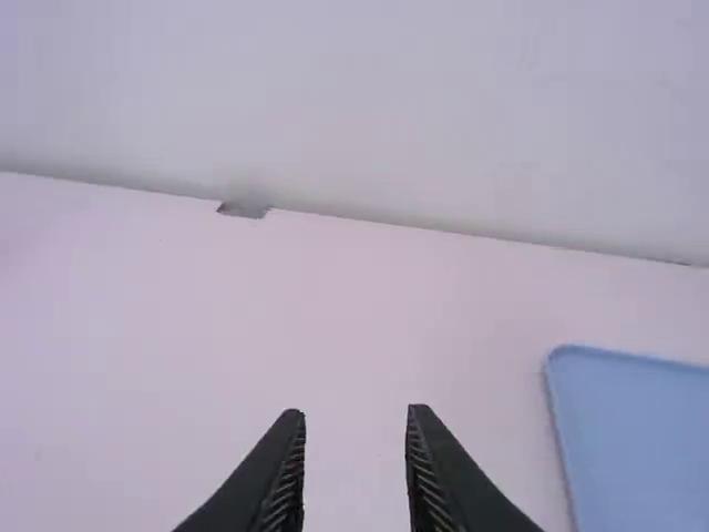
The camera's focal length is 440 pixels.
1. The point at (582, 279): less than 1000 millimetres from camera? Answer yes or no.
Yes.
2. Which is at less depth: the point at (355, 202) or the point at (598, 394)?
The point at (598, 394) is the nearer one.
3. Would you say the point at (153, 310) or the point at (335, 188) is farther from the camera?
The point at (335, 188) is further away.
